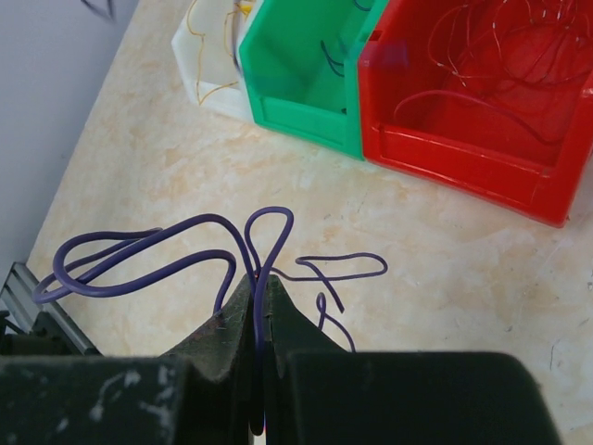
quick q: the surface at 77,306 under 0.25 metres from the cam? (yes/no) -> No.
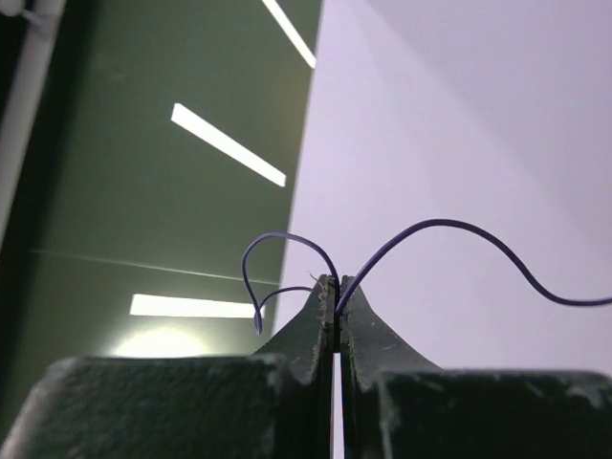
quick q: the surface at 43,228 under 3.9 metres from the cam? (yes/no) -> Yes.
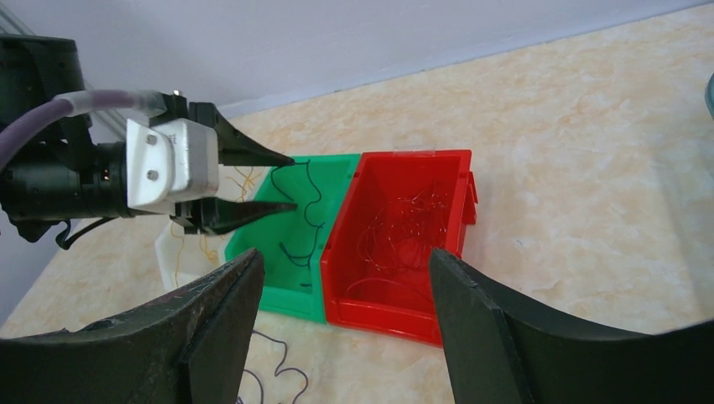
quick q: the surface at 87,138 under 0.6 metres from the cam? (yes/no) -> Yes.
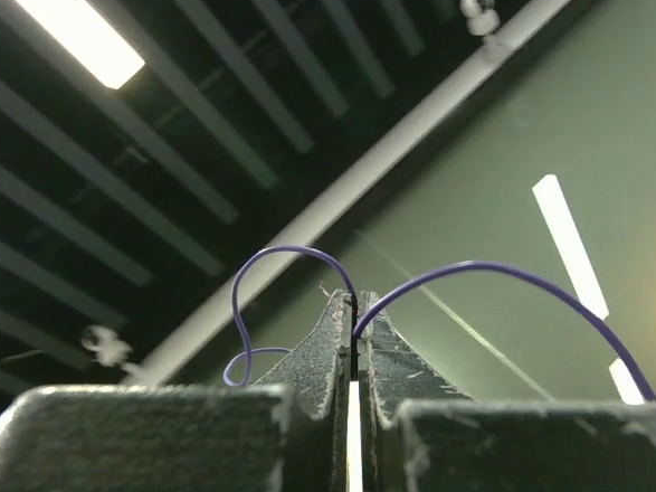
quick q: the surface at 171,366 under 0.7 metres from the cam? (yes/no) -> No.
